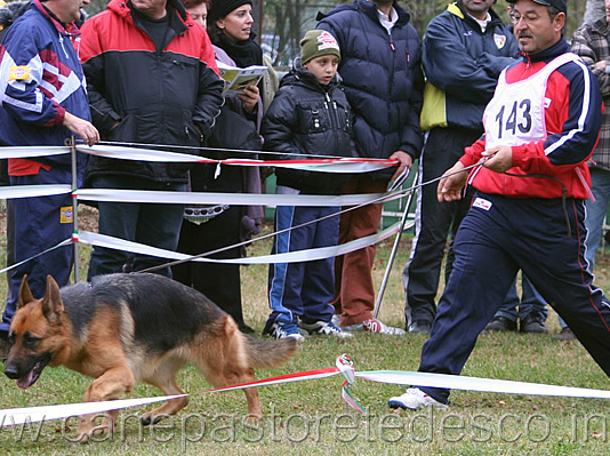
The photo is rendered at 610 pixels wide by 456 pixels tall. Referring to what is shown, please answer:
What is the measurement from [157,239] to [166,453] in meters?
4.76

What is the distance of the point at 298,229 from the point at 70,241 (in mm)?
3096

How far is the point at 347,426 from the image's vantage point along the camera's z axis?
9.75 meters

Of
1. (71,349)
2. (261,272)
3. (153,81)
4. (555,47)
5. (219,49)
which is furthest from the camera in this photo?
(261,272)

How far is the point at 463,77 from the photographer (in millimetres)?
14772

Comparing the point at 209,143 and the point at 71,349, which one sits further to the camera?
the point at 209,143

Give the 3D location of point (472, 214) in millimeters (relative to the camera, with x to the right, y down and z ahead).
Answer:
(990, -81, 10953)

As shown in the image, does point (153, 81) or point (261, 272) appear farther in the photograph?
point (261, 272)

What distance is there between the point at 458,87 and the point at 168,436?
240 inches

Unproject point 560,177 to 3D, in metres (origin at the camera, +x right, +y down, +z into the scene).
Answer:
(1.44, -0.28, 10.45)

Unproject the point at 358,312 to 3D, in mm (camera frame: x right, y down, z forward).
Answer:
(461, 734, 16085)

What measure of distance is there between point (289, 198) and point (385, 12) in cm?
208

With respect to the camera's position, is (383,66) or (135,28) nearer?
(135,28)

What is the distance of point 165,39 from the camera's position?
1280 cm

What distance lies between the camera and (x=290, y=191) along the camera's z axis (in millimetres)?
15038

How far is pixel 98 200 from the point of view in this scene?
12.4 meters

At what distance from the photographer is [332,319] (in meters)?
15.8

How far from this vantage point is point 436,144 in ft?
50.8

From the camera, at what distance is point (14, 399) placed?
1074 cm

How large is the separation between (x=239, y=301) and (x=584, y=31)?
3806 mm

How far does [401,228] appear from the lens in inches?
654

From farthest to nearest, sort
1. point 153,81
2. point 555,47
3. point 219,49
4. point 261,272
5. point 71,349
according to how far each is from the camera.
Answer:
point 261,272 → point 219,49 → point 153,81 → point 555,47 → point 71,349

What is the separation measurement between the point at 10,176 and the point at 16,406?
2.23m
